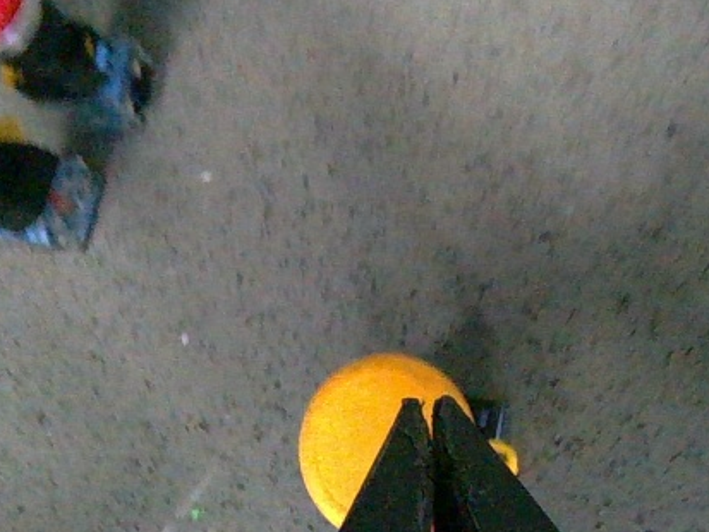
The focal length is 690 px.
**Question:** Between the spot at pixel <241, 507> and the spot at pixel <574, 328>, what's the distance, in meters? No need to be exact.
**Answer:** 0.12 meters

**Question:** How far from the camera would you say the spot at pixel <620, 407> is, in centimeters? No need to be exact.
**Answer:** 19 centimeters

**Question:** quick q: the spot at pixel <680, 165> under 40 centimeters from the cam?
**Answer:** yes

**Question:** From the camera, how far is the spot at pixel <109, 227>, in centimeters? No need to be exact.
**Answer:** 26 centimeters

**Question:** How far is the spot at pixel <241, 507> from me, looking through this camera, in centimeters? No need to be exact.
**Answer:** 22 centimeters

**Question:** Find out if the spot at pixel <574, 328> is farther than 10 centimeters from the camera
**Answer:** yes

